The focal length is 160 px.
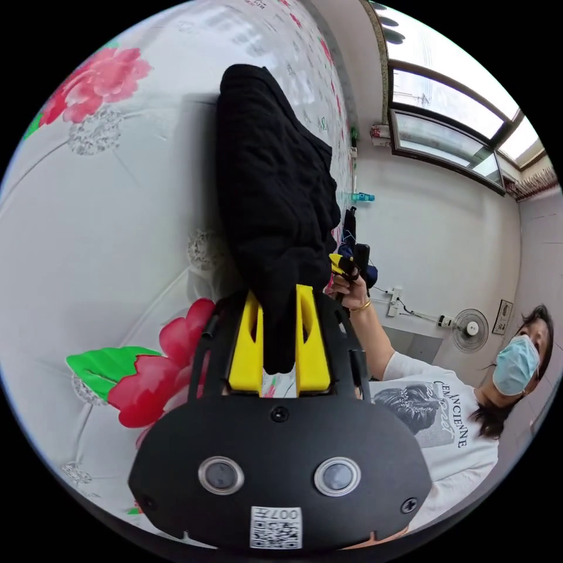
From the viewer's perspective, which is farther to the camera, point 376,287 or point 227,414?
point 376,287

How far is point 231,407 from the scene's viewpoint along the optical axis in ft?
0.155

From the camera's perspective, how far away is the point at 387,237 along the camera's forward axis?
1448mm

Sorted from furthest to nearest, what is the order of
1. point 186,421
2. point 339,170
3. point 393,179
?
point 393,179 > point 339,170 > point 186,421

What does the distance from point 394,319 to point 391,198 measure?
1.288 meters

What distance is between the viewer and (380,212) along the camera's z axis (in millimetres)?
1434

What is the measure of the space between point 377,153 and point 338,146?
1.285m

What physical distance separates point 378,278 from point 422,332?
819 mm

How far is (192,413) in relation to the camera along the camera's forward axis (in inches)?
1.71

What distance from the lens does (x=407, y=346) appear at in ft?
5.029

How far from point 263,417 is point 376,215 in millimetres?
1892

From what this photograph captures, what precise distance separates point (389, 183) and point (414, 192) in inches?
11.38

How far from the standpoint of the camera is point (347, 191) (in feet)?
3.671

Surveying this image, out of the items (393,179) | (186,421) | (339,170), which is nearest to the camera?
(186,421)

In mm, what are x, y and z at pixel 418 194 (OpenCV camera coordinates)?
(1407, -954, 1201)

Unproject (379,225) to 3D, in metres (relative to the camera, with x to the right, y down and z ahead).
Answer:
(0.992, -0.634, 1.465)

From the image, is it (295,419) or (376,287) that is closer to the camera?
(295,419)

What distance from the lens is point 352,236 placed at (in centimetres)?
107.5

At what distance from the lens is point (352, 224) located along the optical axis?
108.4 cm

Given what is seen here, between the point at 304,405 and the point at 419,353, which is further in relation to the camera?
the point at 419,353

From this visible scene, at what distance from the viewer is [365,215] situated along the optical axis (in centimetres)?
151.4

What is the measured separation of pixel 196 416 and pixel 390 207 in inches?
77.11

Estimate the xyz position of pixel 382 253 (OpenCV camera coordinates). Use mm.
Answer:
(1026, -344, 1497)
